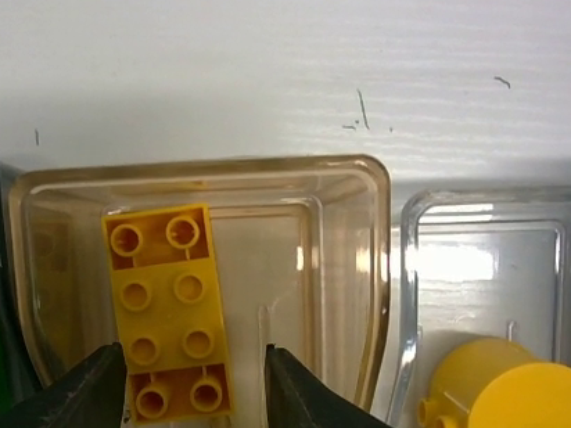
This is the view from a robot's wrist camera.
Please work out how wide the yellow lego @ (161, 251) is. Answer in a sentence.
The breadth of the yellow lego @ (161, 251) is about 3 centimeters.
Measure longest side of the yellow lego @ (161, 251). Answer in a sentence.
The actual length of the yellow lego @ (161, 251) is close to 6 centimeters.
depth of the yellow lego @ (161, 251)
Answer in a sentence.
The yellow lego @ (161, 251) lies at roughly 16 centimeters from the camera.
